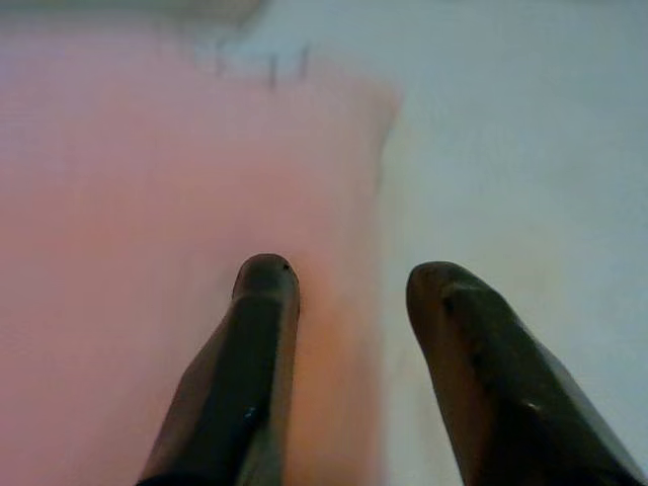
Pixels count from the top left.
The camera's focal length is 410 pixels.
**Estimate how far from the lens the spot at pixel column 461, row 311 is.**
2.9in

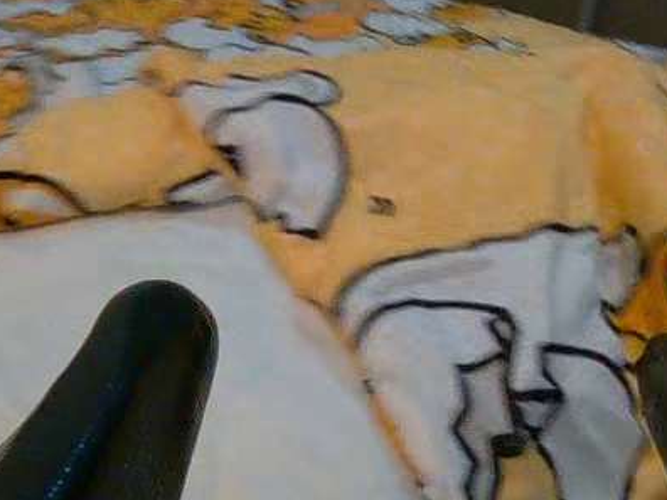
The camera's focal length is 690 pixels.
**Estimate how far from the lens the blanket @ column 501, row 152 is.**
17.9in

